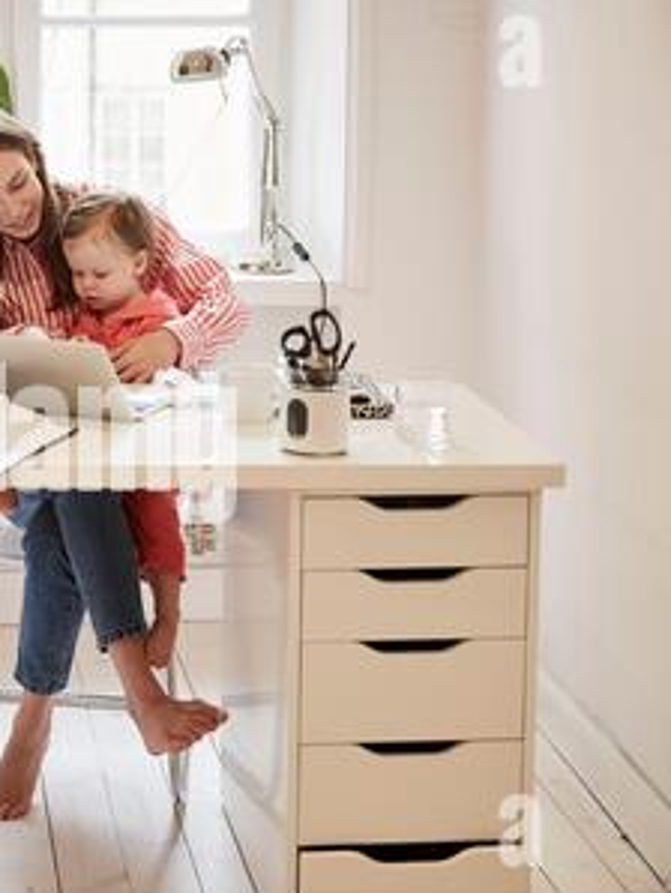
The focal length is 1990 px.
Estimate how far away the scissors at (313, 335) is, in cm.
222.7
